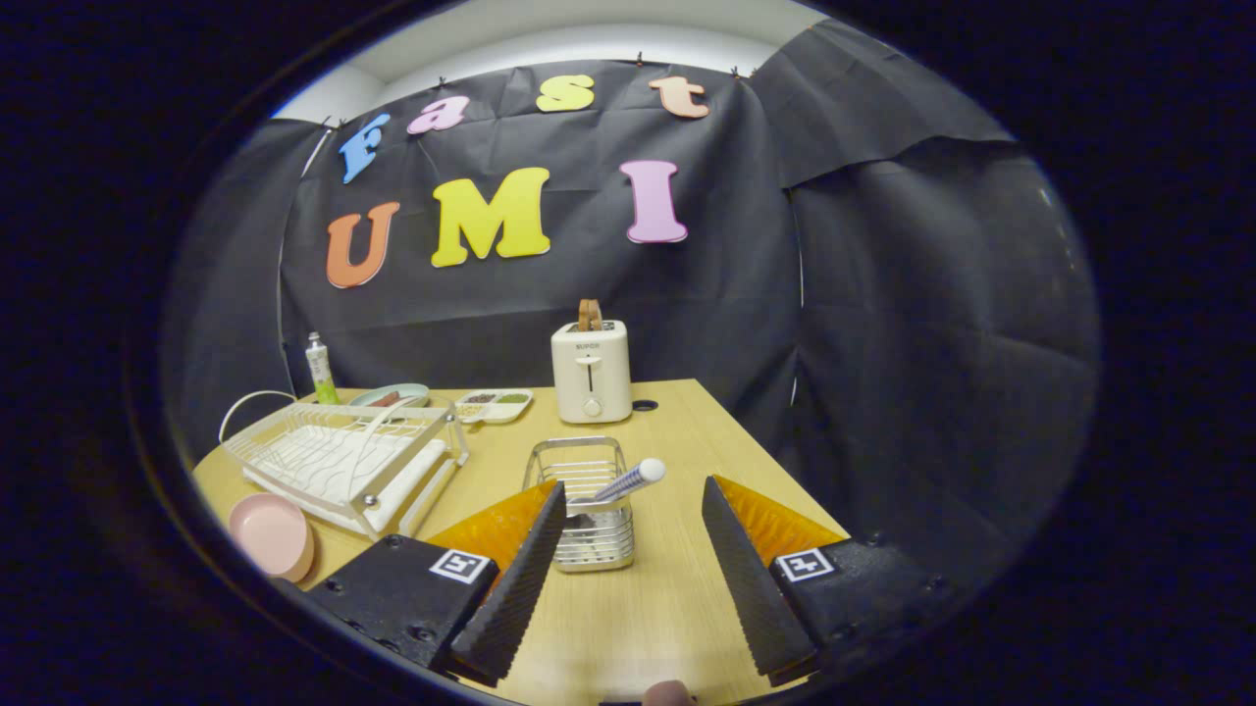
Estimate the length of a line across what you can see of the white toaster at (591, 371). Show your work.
Physical size ≈ 12.1 cm
Opposite edges: (553, 375), (628, 369)
Apparent size = √((628 - 553)² + (375 - 369)²) = 75 px
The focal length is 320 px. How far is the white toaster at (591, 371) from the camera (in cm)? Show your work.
Depth = focal length × physical size / apparent size = 320 × 12.1 / 75 = 51.6 cm
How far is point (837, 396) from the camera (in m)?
0.721
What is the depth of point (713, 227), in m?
0.810
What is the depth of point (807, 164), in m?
0.627
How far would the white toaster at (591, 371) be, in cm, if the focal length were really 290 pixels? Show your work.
Depth = focal length × physical size / apparent size = 290 × 12.1 / 75 = 46.8 cm
